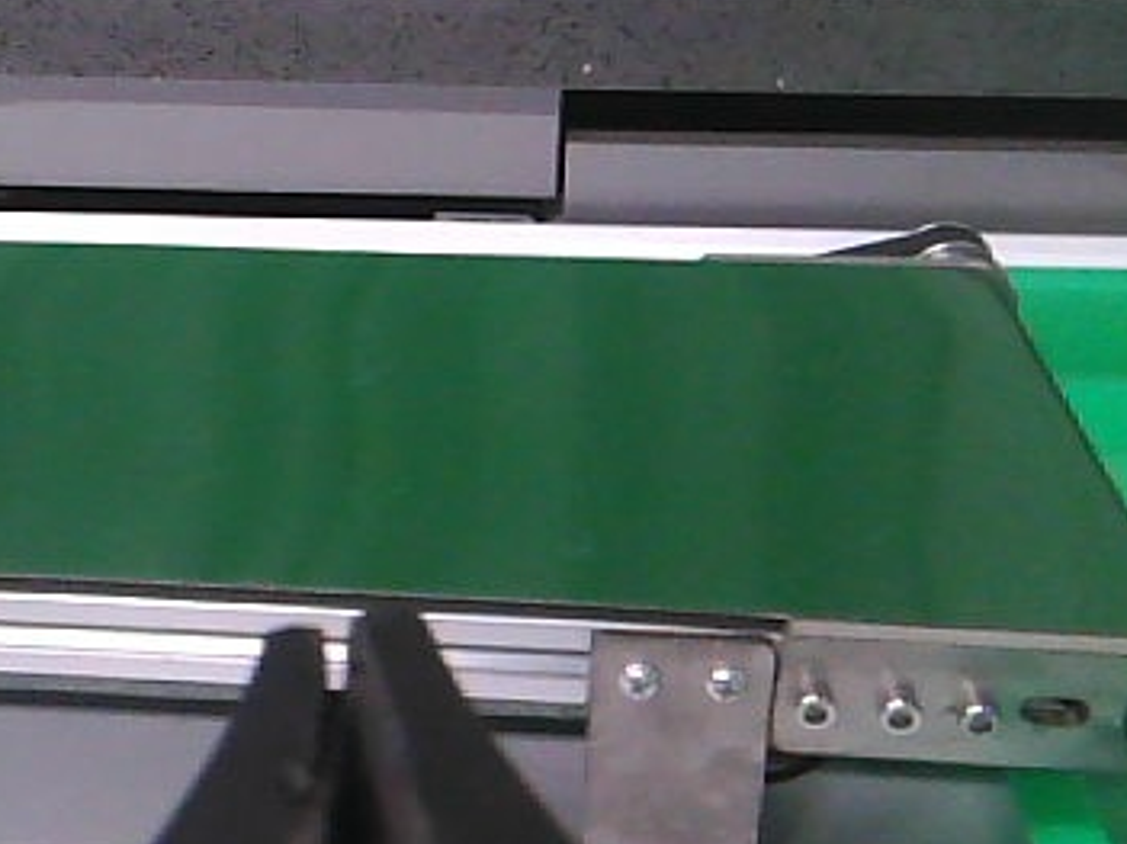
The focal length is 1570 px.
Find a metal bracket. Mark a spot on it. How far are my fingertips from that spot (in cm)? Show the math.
Where the fingertips would meet: pixel (362, 739), depth ≈ 11.7 cm
Metal bracket: pixel (679, 701), depth ≈ 28.8 cm
Ahead = object depth − fingertip depth = 28.8 − 11.7 = 17.1 cm
Right of the fingertips ≈ 5.9 cm
Down from the fingertips ≈ 3.9 cm
Straight-line distance = √(ahead² + right² + down²) = √(17.1² + 5.9² + 3.9²) = 18.5 cm
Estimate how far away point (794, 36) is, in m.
0.545
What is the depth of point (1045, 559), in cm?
29.8
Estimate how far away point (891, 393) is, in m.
0.353
